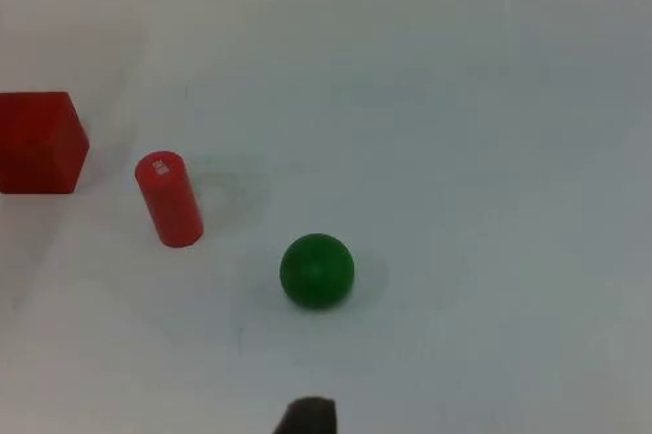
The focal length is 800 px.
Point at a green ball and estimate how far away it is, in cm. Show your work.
Location: (316, 272)
Opposite edges: (317, 234), (317, 310)
Size in pixels = 310 - 234 = 76 px
Real size: about 4.4 cm
Distance from the camera = focal length * real size / size in pixels = 800 * 4.4 / 76 = 46.3 cm
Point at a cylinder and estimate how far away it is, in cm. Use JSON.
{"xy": [169, 197], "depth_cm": 47.3}
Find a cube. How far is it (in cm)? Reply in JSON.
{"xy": [32, 142], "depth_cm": 50.6}
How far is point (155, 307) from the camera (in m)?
0.479
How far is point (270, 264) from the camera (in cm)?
49.8
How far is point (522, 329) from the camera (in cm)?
46.1
